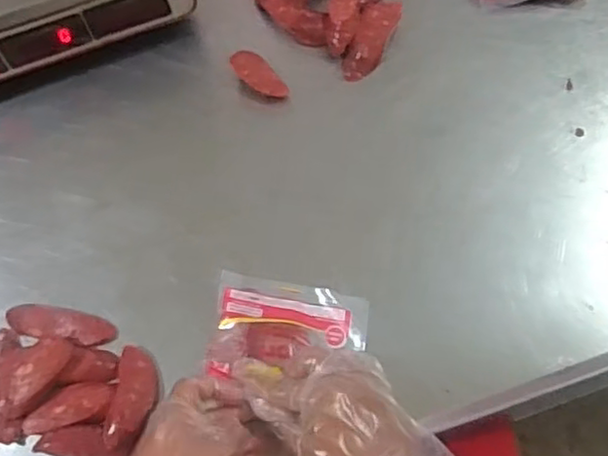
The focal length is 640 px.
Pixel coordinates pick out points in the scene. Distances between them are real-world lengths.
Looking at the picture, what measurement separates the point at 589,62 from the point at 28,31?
631 mm

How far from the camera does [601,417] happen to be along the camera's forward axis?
4.292 feet

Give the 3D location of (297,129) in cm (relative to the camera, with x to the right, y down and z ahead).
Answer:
(-0.7, -11.1, 72.2)

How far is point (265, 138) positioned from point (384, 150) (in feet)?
0.44

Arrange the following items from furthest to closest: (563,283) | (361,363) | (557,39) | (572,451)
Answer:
(572,451) > (557,39) > (563,283) > (361,363)

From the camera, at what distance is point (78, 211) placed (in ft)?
2.30

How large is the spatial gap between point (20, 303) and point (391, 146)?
42.2cm

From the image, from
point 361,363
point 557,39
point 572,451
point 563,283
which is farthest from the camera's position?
point 572,451

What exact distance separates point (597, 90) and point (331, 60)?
0.30m

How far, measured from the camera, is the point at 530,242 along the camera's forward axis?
651 mm

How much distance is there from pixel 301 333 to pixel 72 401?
22.1cm

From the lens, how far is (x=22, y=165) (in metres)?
0.73

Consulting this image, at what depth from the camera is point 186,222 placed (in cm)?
69.5

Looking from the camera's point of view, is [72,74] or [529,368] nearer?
[529,368]

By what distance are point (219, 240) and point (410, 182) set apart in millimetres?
215

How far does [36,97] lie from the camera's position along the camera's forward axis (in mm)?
770

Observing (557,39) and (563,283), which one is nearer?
(563,283)

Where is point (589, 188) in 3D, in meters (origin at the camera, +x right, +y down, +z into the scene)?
(0.303, -0.042, 0.678)

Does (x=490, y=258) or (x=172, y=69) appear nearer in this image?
(x=490, y=258)

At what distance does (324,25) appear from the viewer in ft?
2.49

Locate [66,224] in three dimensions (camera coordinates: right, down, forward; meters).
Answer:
(-0.254, -0.004, 0.695)

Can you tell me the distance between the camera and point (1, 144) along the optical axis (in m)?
0.74

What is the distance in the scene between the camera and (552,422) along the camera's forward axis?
1304mm
